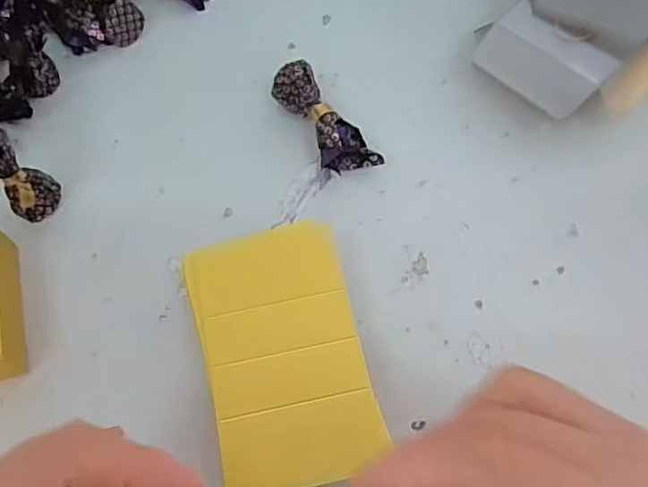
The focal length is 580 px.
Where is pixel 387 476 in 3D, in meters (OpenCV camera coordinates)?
(0.017, 0.064, 0.159)

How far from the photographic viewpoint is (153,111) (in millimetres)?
415

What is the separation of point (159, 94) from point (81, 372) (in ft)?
0.670

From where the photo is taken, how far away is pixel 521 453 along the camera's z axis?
152 millimetres

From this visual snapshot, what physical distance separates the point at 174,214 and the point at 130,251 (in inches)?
1.44

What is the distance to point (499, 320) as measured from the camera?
339mm

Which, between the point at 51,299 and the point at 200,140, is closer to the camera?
the point at 51,299

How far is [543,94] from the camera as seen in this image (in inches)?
14.72

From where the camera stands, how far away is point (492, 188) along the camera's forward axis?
1.240 feet

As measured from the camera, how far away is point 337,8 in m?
0.456

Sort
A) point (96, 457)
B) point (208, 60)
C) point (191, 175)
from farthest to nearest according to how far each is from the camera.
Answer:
1. point (208, 60)
2. point (191, 175)
3. point (96, 457)

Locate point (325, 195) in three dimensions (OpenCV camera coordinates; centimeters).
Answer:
(0.1, -3.2, 38.2)

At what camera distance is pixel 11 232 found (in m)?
0.370

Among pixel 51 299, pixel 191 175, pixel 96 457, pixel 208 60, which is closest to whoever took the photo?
pixel 96 457

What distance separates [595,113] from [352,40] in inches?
7.20

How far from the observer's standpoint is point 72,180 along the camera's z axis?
0.389m

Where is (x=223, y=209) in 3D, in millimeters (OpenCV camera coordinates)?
(-66, -22, 380)

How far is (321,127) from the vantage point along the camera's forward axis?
377 mm

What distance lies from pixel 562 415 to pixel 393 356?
0.520ft

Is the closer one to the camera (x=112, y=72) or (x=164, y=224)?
(x=164, y=224)

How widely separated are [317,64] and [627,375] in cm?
29.2

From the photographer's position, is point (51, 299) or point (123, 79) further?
point (123, 79)

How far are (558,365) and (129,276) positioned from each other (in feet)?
0.855
